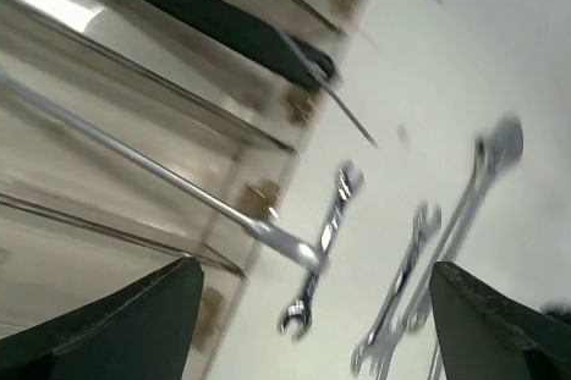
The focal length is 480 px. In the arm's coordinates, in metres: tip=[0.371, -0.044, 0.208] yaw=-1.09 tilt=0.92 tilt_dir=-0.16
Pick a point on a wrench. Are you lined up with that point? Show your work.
Wrench: pixel (347, 176)
Going straight down, the gripper lands at: (136, 195)
Gap right in the image ≈ 0.166 m
Gap up in the image ≈ 0.002 m
Image right, in the arm's axes = (cos(yaw), sin(yaw)) = (cos(-1.09), sin(-1.09)) = (0.462, -0.887)
Image up, in the arm's axes = (-sin(yaw), cos(yaw)) = (0.887, 0.462)
Move = gap right × image right + gap up × image up = 0.166 × (0.462, -0.887) + 0.002 × (0.887, 0.462) = (0.078, -0.146) m
New position = tip + move = (0.371, -0.044) + (0.078, -0.146) = (0.449, -0.190) m
Distance to move = √(0.078² + (-0.146)²) = 0.166 m
Lined up (within 0.02 m)? 0.166 ≥ 0.02, so no
